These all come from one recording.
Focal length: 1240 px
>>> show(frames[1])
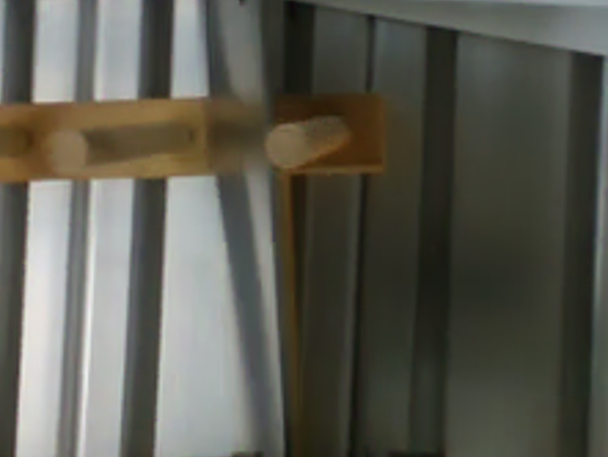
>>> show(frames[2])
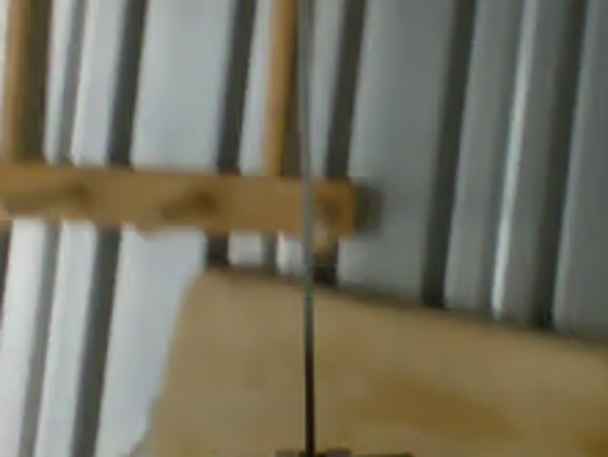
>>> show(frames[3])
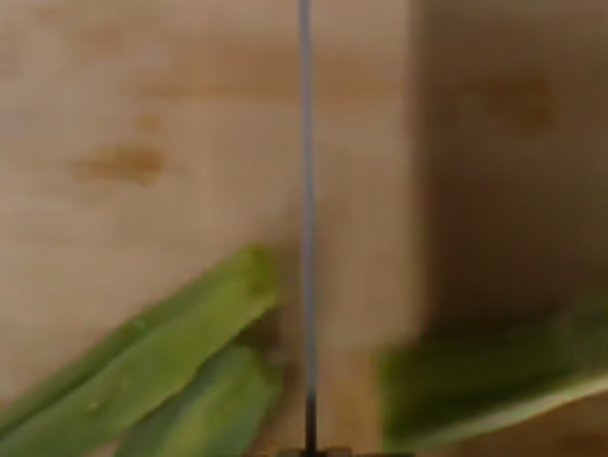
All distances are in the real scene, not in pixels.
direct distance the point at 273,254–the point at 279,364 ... 2.7 cm
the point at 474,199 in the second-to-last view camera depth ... 38.4 cm
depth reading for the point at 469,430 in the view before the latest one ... 37.3 cm
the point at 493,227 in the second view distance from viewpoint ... 38.3 cm
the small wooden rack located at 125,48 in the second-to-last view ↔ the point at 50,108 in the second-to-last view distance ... 3.2 cm
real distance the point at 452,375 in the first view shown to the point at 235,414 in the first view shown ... 6.1 cm
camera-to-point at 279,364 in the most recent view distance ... 30.9 cm
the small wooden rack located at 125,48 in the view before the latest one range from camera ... 40.7 cm
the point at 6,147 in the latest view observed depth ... 30.1 cm
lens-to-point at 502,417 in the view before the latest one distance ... 36.9 cm
